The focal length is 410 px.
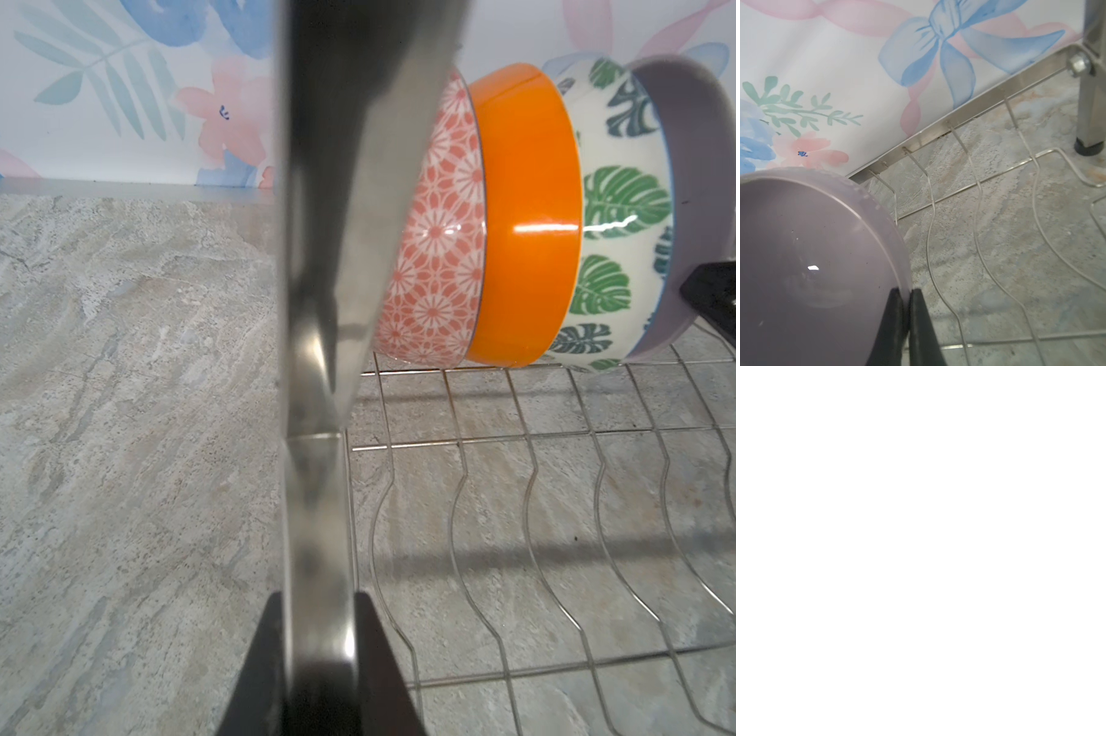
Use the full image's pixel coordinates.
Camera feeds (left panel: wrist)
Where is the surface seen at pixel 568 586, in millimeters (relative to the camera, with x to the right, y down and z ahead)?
(102, 106, 223)

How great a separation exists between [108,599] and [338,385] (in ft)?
0.619

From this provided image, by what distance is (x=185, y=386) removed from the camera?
0.240 m

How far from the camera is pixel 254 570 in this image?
199 mm

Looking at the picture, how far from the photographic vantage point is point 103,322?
9.89 inches

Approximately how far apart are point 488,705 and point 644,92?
234mm

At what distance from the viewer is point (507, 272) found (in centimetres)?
14.7

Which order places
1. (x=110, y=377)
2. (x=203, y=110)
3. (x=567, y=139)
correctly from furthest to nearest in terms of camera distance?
(x=203, y=110) > (x=110, y=377) > (x=567, y=139)

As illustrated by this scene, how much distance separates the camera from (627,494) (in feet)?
0.838

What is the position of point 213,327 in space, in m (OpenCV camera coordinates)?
(-0.103, -0.024, 0.264)

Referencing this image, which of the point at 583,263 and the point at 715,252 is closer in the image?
the point at 583,263

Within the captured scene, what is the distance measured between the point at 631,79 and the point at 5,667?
0.322m

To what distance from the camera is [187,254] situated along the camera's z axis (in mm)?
289

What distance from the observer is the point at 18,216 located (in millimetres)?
282

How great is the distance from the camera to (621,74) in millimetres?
148

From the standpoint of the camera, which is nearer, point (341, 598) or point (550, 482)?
point (341, 598)

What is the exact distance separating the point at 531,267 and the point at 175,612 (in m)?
0.205
